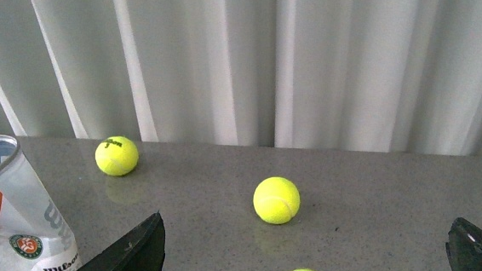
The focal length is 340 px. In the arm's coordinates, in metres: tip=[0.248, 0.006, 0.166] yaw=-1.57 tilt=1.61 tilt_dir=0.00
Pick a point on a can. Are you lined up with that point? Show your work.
Can: pixel (30, 231)
Where the gripper would land, going straight down: below the image
Offset right in the image ≈ -0.206 m
Offset up in the image ≈ 0.129 m
Image right, in the arm's axes = (cos(yaw), sin(yaw)) = (cos(-1.57), sin(-1.57)) = (0.001, -1.000)
Image up, in the arm's axes = (-sin(yaw), cos(yaw)) = (1.000, 0.001)
Move = offset right × image right + offset up × image up = -0.206 × (0.001, -1.000) + 0.129 × (1.000, 0.001) = (0.129, 0.206) m
New position = tip + move = (0.248, 0.006) + (0.129, 0.206) = (0.377, 0.212) m
Length of the move = √(0.129² + 0.206²) = 0.243 m
Lined up (within 0.02 m)? 0.243 ≥ 0.02, so no
